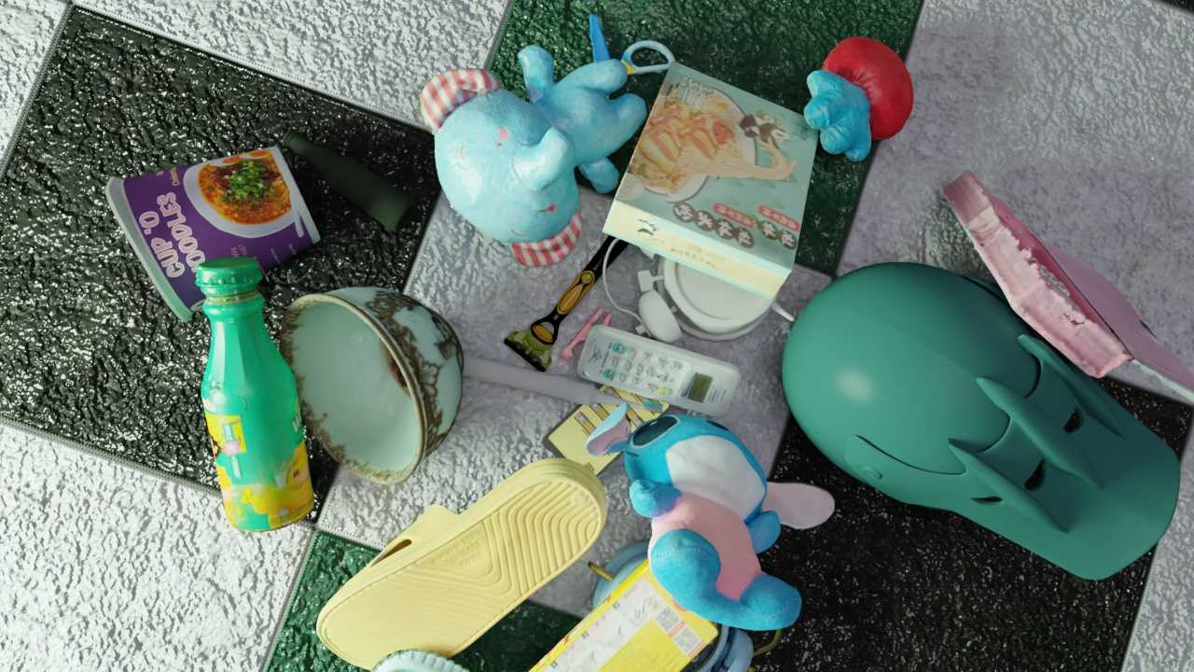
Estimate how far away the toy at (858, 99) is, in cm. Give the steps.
Edges: (811, 128), (899, 57)
Physical size parallel to the image plane ~ 9.7 cm
Size in pixels = sqrt((899 - 811)**2 + (128 - 57)**2) = 113 px
Focal length ~ 860 px
Distance from the camera = focal length * physical size / size in pixels = 860 * 9.7 / 113 = 73.8 cm
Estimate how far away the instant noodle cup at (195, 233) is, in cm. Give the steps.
Edges: (137, 256), (290, 169)
Physical size parallel to the image plane ~ 13.9 cm
Size in pixels = sqrt((290 - 137)**2 + (256 - 169)**2) = 176 px
Distance from the camera = focal length * physical size / size in pixels = 860 * 13.9 / 176 = 67.9 cm
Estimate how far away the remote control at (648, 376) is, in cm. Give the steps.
Edges: (582, 348), (734, 394)
Physical size parallel to the image plane ~ 13.3 cm
Size in pixels = sqrt((734 - 582)**2 + (394 - 348)**2) = 159 px
Distance from the camera = focal length * physical size / size in pixels = 860 * 13.3 / 159 = 71.9 cm
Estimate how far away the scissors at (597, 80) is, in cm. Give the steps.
Edges: (594, 14), (594, 166)
Physical size parallel to the image plane ~ 13.5 cm
Size in pixels = 166 - 14 = 152 px
Distance from the camera = focal length * physical size / size in pixels = 860 * 13.5 / 152 = 76.4 cm
